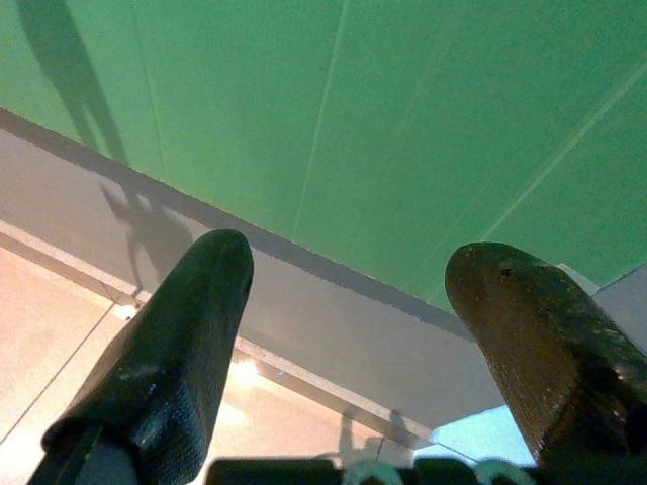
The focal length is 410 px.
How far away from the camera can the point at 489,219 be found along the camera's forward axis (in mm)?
220

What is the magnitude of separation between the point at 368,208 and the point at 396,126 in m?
0.06

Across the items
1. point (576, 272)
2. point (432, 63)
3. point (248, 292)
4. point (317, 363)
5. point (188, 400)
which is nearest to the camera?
point (188, 400)

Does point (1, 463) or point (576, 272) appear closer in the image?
point (576, 272)

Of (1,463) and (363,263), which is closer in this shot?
(363,263)

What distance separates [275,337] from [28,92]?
39.5 centimetres

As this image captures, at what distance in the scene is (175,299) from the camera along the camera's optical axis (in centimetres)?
6.8

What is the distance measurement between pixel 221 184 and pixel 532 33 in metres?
0.21

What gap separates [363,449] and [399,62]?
2.178 ft

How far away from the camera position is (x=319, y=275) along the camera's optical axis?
358mm

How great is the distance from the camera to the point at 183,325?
6.3 cm

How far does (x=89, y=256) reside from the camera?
2.101ft

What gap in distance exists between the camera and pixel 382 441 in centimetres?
68.2

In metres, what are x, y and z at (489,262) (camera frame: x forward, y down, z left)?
(0.086, 0.006, -0.036)

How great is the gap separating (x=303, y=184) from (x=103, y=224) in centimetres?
34.2

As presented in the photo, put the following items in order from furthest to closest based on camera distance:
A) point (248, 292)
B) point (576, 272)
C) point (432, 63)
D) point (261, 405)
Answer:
point (261, 405) > point (576, 272) > point (432, 63) > point (248, 292)

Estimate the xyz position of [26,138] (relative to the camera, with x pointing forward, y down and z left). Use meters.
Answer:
(0.390, -0.093, 0.286)

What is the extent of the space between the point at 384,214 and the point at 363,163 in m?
0.04

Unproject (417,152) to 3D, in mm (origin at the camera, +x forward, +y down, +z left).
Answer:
(207, -43, -48)

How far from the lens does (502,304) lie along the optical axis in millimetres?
79

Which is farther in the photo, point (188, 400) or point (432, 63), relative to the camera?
point (432, 63)

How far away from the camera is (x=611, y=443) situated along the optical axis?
55 millimetres

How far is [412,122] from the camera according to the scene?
19.6 cm
